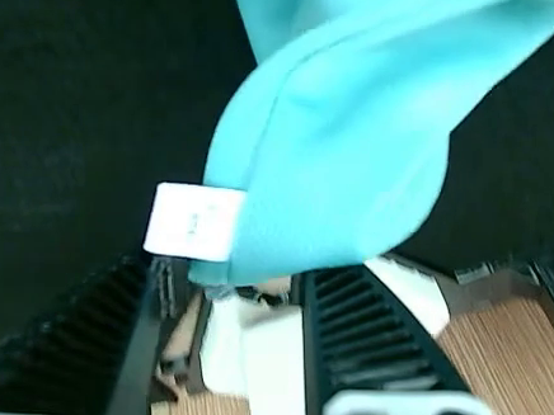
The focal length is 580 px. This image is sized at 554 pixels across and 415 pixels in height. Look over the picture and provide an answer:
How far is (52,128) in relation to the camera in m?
0.15

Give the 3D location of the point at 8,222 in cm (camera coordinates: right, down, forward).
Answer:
(-8.6, 0.5, 18.0)

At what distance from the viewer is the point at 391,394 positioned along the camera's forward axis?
3.39 inches

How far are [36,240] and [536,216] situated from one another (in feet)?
0.58

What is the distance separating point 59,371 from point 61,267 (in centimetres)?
12.3

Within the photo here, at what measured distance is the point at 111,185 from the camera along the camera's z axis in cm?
17.7

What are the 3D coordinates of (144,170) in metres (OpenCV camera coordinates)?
(-0.041, -0.011, 0.175)

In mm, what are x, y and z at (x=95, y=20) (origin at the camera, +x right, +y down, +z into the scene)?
(-44, -46, 136)

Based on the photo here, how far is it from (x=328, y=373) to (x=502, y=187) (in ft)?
0.44

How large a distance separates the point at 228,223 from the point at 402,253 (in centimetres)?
12.2

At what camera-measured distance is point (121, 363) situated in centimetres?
9.4

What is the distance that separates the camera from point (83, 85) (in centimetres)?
14.8

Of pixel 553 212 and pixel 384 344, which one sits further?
pixel 553 212

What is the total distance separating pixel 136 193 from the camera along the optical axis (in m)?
0.18

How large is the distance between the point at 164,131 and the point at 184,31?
3.3 cm

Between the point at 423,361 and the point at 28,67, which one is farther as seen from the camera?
the point at 28,67

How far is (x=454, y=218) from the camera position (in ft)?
0.69

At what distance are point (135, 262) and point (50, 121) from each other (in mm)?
60

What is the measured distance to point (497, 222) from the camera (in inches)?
8.58

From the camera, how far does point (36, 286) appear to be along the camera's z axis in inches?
8.16

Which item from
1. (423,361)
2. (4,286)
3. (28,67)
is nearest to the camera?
(423,361)

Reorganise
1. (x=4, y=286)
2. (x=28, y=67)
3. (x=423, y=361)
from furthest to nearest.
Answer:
1. (x=4, y=286)
2. (x=28, y=67)
3. (x=423, y=361)
